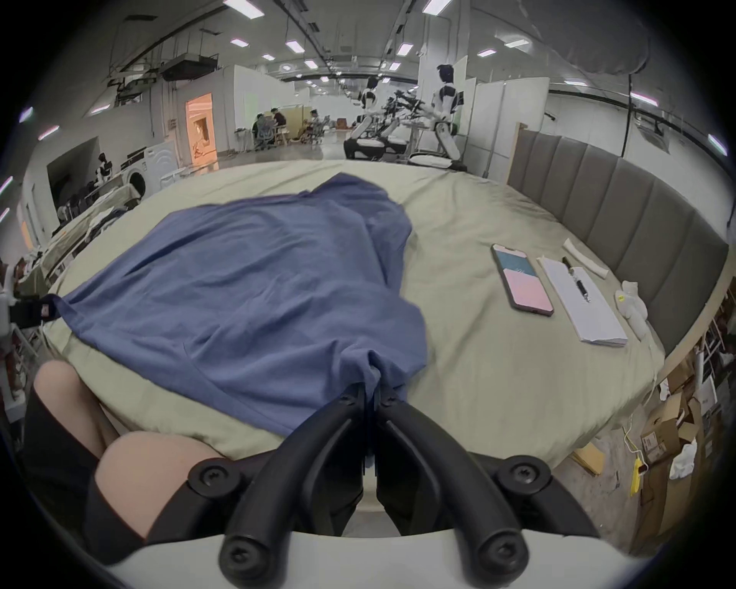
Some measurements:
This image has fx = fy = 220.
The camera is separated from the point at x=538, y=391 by 16.5 cm.
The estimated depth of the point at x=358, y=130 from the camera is 315.6 cm.
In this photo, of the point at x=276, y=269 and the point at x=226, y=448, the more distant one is the point at x=276, y=269.
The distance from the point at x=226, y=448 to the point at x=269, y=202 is 47.1 cm.
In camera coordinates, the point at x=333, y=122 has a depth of 599.6 cm.
